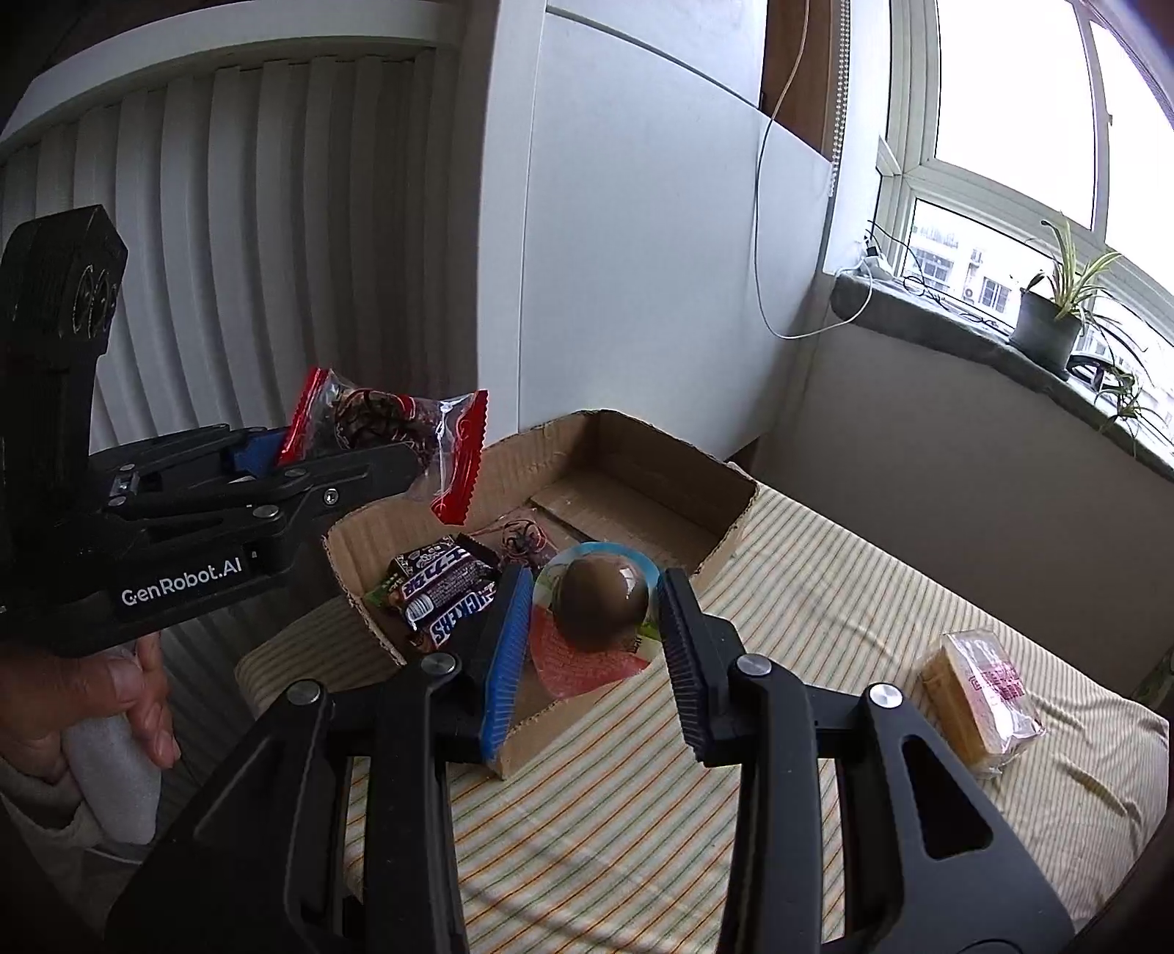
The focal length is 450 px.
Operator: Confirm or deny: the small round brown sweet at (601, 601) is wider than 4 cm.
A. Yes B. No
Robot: B. No
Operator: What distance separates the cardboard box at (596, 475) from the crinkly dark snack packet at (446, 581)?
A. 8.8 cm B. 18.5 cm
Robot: B. 18.5 cm
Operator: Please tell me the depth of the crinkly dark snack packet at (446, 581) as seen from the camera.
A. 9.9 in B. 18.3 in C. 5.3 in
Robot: A. 9.9 in
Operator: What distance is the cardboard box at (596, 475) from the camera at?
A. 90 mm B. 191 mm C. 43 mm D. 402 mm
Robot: D. 402 mm
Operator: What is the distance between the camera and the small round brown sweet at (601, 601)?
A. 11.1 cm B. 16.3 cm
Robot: A. 11.1 cm
